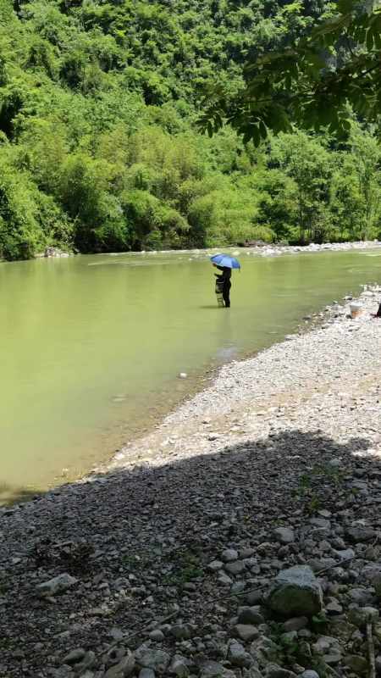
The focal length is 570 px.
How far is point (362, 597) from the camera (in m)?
3.430
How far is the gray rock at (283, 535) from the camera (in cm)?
430.5
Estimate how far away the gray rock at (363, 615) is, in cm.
320.9
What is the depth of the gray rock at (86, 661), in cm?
308.0
